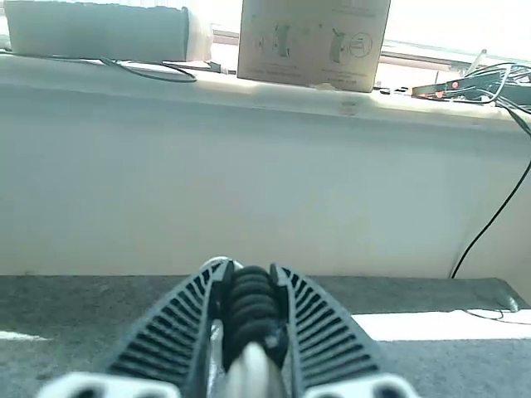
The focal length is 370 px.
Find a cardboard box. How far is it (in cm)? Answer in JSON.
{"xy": [314, 42], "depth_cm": 19.6}
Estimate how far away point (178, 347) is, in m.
0.09
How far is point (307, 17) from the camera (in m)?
0.19
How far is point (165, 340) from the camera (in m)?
0.09
